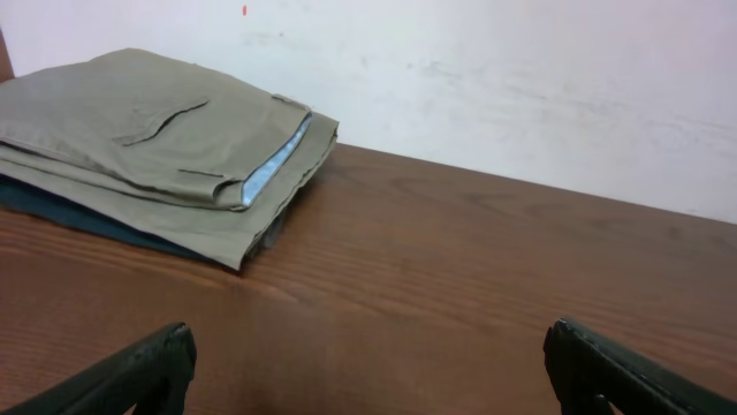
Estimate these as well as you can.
| estimated depth of the white wall at (x=519, y=80) | 54.0 cm |
| camera-to-shorts at (x=151, y=137) distance | 35.7 cm |
| viewer distance to the point at (x=417, y=53) | 52.7 cm |
| the white wall at (x=519, y=80) / the point at (x=568, y=29) distance | 8.5 cm |
| depth to the point at (x=568, y=29) | 50.2 cm |
| depth at the point at (x=557, y=265) | 43.8 cm |
| foreground pick, the point at (x=599, y=28) vs the point at (x=430, y=301) | the point at (x=430, y=301) |
